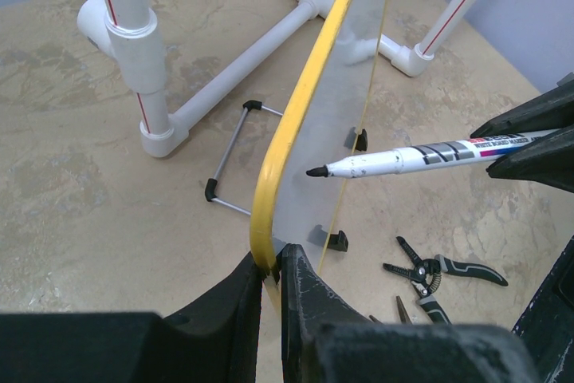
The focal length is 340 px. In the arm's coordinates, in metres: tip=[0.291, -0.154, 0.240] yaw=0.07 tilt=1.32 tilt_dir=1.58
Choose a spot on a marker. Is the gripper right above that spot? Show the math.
Marker: pixel (442, 155)
Spot straight below the gripper: (277, 250)
Error right in the image ≈ 0.054 m
Error up in the image ≈ 0.026 m
Image right, in the arm's axes = (cos(yaw), sin(yaw)) = (cos(0.07), sin(0.07)) = (0.998, 0.070)
Image up, in the arm's axes = (-sin(yaw), cos(yaw)) = (-0.070, 0.998)
Move = error right · image right + error up · image up = 0.054 · (0.998, 0.070) + 0.026 · (-0.070, 0.998) = (0.052, 0.030) m
New position = tip + move = (0.291, -0.154) + (0.052, 0.030) = (0.343, -0.124) m
Length of the move = √(0.052² + 0.030²) = 0.060 m
Lined up (within 0.02 m)? 0.060 ≥ 0.02, so no
